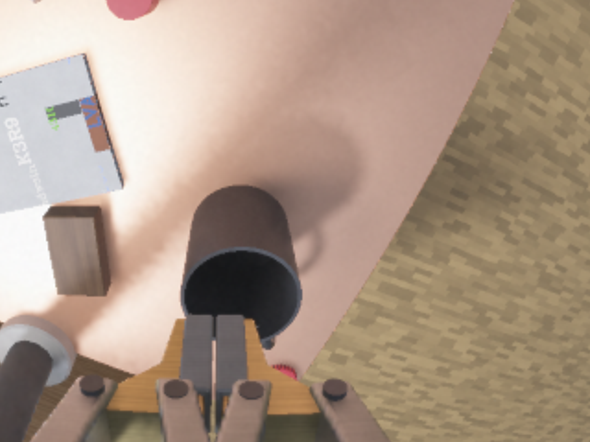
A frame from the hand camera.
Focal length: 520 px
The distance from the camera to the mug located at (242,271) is 48 centimeters.
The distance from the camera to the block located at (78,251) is 43 centimeters.
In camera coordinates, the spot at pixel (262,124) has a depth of 42 centimeters.
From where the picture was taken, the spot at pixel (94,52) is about 38 centimeters away.
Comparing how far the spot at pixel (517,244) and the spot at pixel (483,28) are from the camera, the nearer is the spot at pixel (483,28).
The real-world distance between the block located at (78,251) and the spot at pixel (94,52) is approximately 18 centimeters.
